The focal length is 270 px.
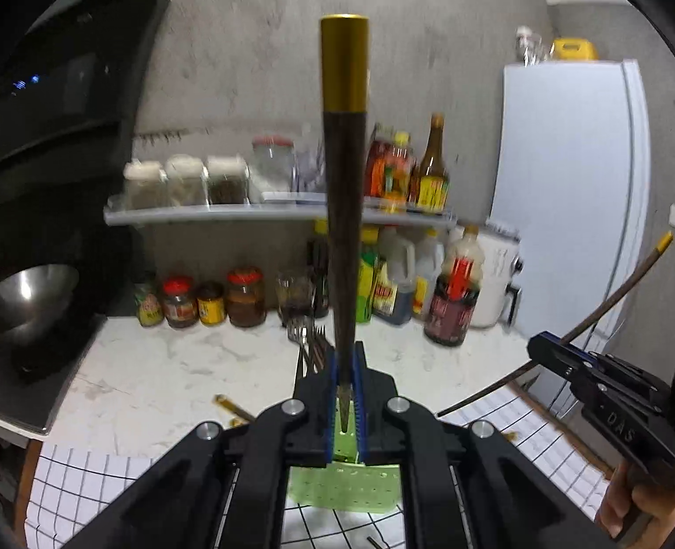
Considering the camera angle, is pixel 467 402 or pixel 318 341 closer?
pixel 467 402

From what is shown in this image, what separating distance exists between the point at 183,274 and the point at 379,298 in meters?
0.51

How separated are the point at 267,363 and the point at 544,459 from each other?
1.861 ft

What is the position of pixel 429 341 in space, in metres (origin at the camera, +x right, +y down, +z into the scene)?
(0.234, 0.169, 0.646)

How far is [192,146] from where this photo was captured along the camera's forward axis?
506 mm

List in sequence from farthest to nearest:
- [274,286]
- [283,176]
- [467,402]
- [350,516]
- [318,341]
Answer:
[274,286] > [318,341] > [283,176] > [467,402] > [350,516]

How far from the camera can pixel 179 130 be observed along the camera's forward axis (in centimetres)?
48.0

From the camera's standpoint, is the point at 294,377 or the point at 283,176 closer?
the point at 294,377

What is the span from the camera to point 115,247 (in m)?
0.50

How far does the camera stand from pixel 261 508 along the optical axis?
0.04 metres

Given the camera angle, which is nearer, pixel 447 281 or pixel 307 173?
pixel 307 173

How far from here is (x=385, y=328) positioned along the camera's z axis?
0.69 metres

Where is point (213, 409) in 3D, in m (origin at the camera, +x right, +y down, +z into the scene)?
(-0.207, 0.219, 0.373)

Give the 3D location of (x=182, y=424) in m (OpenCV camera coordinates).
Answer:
(-0.245, 0.232, 0.327)

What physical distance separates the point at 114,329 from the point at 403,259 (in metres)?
0.78

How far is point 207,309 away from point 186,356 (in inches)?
5.44

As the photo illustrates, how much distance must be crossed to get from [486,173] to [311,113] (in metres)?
0.62

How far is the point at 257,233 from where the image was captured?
627 millimetres

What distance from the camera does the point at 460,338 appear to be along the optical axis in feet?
2.02

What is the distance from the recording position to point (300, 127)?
1.885 ft

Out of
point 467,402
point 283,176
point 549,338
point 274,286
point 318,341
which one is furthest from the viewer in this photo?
point 274,286

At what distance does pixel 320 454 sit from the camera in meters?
0.06

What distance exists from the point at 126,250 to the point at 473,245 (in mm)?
838
